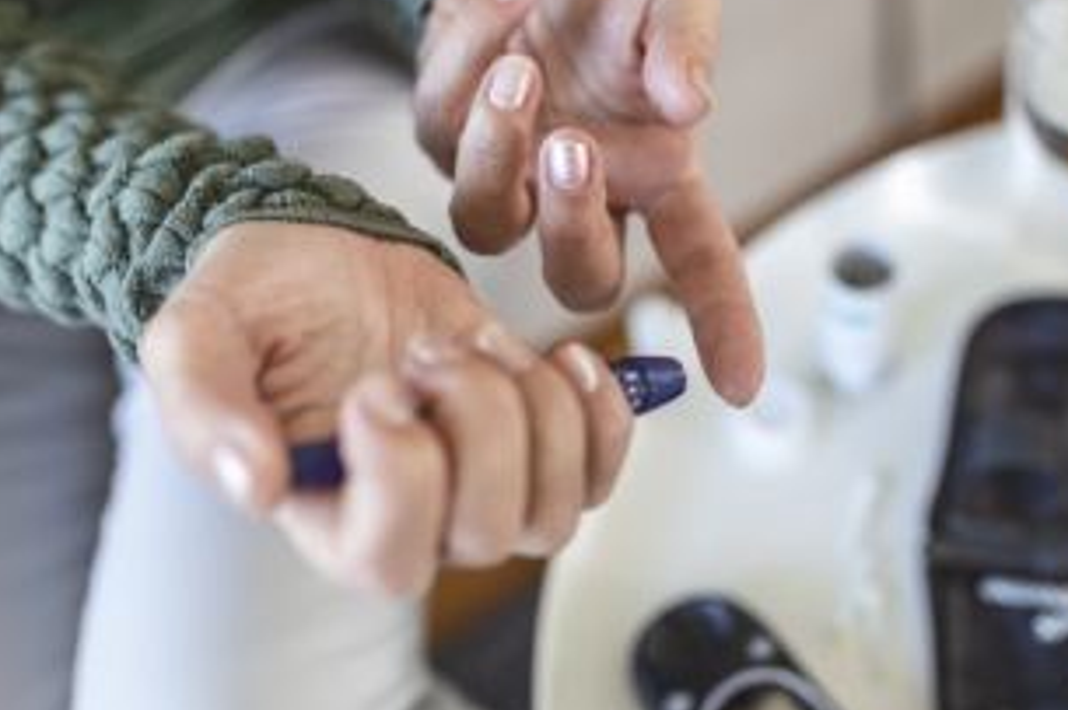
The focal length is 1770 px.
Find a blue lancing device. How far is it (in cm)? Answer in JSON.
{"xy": [628, 375], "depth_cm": 43.1}
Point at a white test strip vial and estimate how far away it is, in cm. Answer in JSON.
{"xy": [859, 316], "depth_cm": 59.2}
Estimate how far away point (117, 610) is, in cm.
52.9
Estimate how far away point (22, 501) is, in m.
0.569
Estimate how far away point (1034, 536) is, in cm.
55.8
